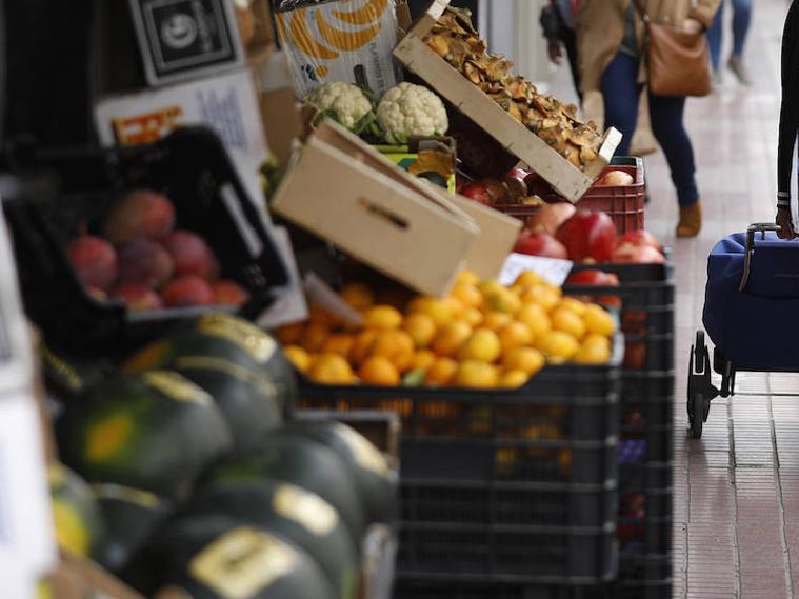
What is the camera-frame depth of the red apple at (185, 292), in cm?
709.4
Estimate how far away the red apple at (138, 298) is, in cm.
700.0
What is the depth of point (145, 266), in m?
7.07
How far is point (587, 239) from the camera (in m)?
10.03
